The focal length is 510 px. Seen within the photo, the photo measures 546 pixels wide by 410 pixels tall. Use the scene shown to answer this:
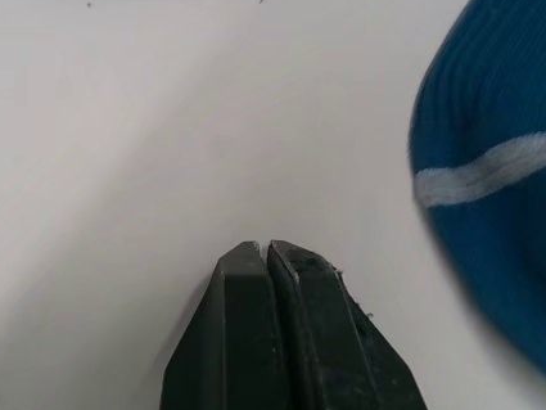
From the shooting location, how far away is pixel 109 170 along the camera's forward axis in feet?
0.361

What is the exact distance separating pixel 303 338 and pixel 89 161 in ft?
0.227

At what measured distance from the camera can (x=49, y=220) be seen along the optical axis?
104 millimetres

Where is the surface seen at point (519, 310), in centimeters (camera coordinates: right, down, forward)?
(4.9, 2.1, 10.5)

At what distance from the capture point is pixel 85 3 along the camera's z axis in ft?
0.423

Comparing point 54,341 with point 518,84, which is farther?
point 518,84

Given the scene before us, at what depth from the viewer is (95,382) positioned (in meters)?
0.091

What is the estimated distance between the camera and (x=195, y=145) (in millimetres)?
115

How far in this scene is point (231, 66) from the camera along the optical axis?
12.6 cm

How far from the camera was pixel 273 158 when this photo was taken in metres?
0.116

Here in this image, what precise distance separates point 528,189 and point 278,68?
0.205 feet

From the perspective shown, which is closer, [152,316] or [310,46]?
[152,316]

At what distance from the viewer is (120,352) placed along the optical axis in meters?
0.094

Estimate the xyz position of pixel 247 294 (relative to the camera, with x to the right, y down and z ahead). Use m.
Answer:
(-0.004, 0.013, 0.072)

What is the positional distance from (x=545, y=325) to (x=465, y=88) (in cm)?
5.7

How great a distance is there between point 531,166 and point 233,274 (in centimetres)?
7.3

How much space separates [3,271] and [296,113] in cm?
7.4

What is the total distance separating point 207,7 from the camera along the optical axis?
0.435 feet

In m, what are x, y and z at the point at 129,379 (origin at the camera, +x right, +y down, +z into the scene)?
(-0.027, 0.033, 0.092)
